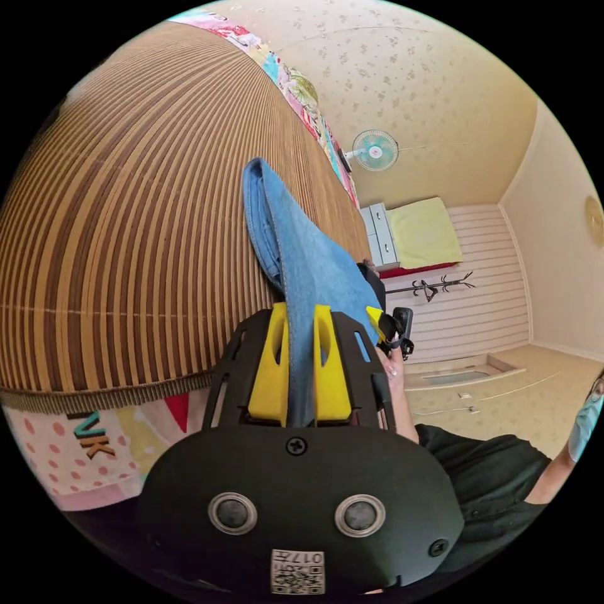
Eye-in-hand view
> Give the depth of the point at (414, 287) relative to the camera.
about 2.5 m
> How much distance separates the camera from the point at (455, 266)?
about 2.2 m
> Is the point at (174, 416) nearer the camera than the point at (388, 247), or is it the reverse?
the point at (174, 416)
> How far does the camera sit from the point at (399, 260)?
about 2.3 m
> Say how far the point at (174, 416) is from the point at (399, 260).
about 2.8 m
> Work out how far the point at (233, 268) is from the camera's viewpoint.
about 0.2 m
